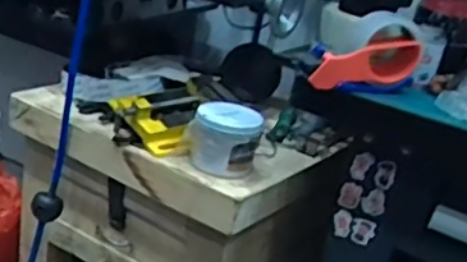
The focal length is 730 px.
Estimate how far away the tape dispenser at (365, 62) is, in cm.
108.1
